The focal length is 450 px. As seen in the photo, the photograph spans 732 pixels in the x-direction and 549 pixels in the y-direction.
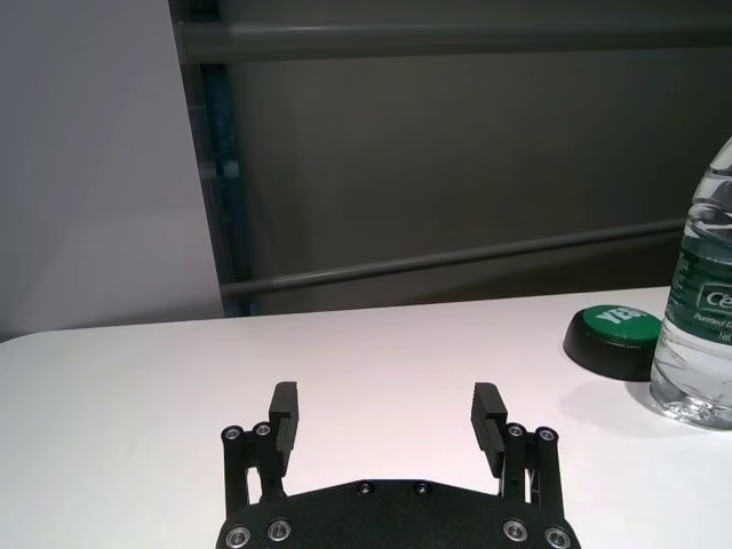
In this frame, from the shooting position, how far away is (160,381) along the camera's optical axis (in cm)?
38.7

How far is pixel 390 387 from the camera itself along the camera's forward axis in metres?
0.366

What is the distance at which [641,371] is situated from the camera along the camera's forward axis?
352mm

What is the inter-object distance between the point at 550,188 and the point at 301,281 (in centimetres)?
60.0

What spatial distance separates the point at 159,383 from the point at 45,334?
0.191 m

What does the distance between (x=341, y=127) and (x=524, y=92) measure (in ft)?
1.218

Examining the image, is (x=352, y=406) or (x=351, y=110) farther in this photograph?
(x=351, y=110)

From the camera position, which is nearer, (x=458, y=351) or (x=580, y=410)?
(x=580, y=410)

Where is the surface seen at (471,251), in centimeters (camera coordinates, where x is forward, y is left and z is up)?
(77.4, -18.9, 3.9)

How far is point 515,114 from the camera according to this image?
887 millimetres

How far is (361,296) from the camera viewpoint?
0.954 metres

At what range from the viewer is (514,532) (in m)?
0.096

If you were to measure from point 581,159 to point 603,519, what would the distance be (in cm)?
87.5

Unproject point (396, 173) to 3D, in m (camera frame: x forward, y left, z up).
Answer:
(0.874, -0.067, 0.196)

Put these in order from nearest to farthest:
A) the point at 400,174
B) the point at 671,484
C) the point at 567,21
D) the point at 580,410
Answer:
the point at 671,484, the point at 580,410, the point at 567,21, the point at 400,174

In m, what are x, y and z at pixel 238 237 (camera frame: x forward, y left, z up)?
(0.850, 0.235, 0.069)

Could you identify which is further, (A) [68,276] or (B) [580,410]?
(A) [68,276]

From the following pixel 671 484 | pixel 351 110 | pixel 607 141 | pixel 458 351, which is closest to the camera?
pixel 671 484

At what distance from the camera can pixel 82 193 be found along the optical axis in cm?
43.7

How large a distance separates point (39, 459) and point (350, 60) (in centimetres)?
72.0

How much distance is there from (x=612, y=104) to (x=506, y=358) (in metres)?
0.785

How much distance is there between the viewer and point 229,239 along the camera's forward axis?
84.8 cm

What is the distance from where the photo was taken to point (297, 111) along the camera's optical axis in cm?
79.2
